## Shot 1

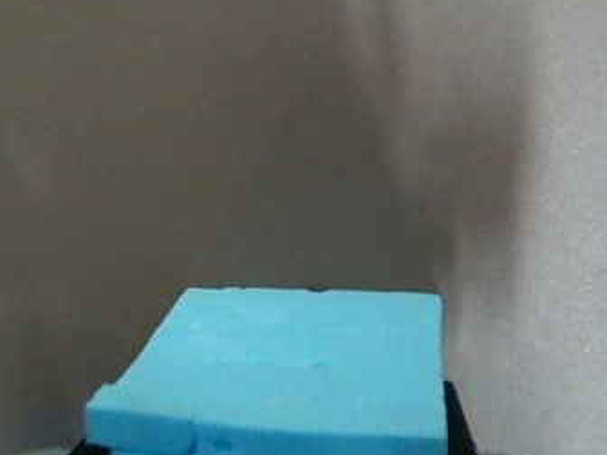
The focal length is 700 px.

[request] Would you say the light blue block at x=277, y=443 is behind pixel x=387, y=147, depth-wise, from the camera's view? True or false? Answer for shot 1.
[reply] false
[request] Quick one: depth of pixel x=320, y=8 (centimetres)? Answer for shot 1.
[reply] 14.3
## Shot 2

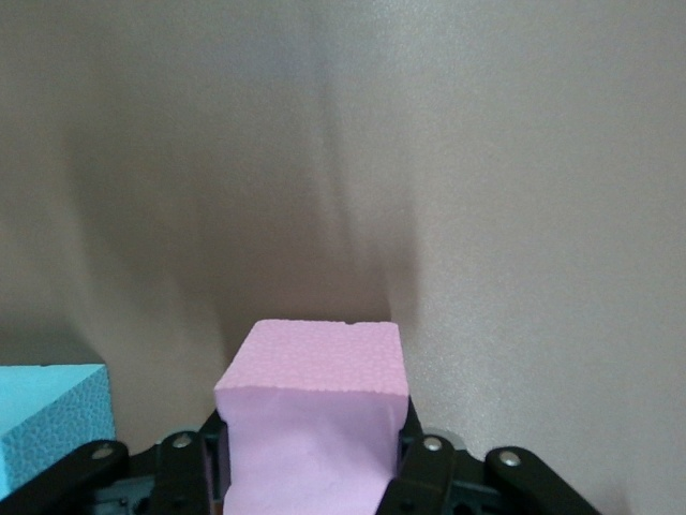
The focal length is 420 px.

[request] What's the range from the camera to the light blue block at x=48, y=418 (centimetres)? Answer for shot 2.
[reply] 15.5
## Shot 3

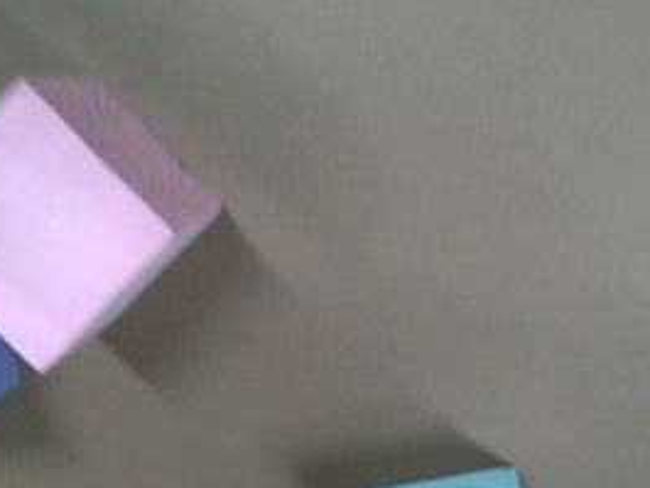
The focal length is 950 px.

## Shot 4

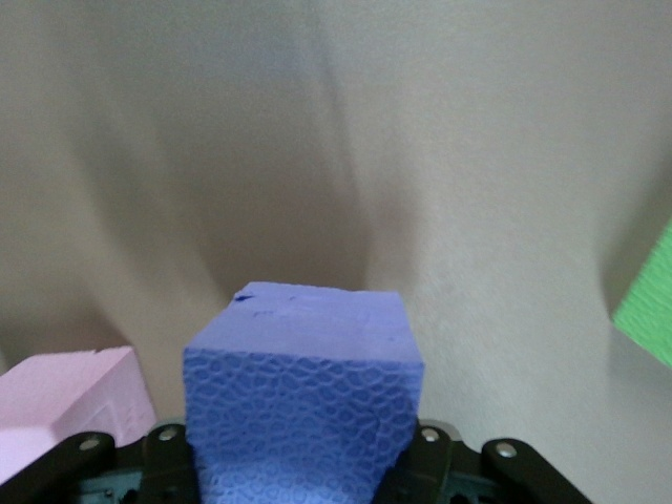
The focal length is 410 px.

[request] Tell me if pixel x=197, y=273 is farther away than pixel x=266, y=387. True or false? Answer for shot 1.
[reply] true
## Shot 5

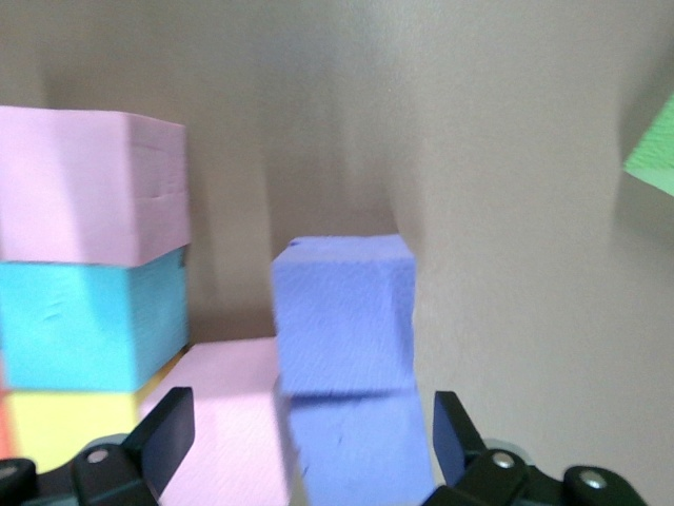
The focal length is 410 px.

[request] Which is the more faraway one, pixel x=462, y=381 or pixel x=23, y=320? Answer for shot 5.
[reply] pixel x=462, y=381
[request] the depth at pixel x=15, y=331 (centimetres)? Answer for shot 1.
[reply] 19.0
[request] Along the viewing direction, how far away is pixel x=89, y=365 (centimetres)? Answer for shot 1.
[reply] 19.0
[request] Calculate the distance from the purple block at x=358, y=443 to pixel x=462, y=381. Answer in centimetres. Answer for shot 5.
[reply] 9.0
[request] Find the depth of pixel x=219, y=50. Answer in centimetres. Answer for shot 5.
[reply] 20.7
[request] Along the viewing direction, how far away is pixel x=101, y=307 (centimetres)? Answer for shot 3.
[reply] 30.1
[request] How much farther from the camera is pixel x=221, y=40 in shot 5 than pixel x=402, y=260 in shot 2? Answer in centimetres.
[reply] 2.7
